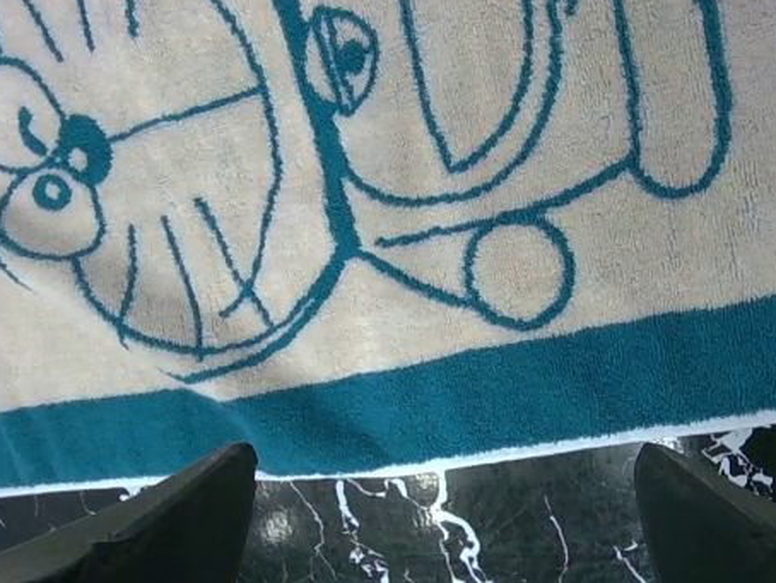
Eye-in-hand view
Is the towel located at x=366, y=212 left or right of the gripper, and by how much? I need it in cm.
Maybe 3.2 cm left.
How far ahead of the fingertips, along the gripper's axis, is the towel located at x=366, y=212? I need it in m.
Close to 0.145 m.
